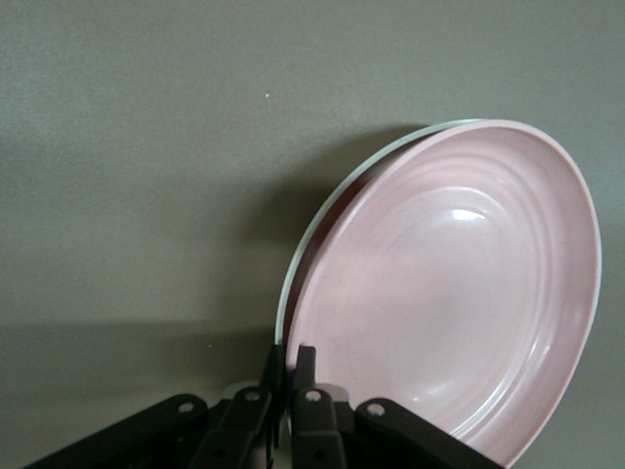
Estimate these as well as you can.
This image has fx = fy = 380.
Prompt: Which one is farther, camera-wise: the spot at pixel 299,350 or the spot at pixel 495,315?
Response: My answer is the spot at pixel 495,315.

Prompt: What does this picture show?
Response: It shows a shiny pink round plate in front of another with a pale greenish rim, with black gripper fingers at their edge and a plain grey-green surface behind.

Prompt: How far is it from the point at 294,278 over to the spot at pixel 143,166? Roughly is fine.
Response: It's about 8 cm.

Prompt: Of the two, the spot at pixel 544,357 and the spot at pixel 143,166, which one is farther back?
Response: The spot at pixel 544,357 is farther.

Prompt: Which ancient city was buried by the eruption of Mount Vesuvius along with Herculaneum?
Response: Pompeii

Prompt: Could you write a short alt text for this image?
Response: A black robotic gripper at a pink plate with a pale-rimmed one behind it, against a plain grey-green surface.

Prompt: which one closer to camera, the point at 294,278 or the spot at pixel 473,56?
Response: Closer: the point at 294,278

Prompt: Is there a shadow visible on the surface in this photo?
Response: Yes, there is.

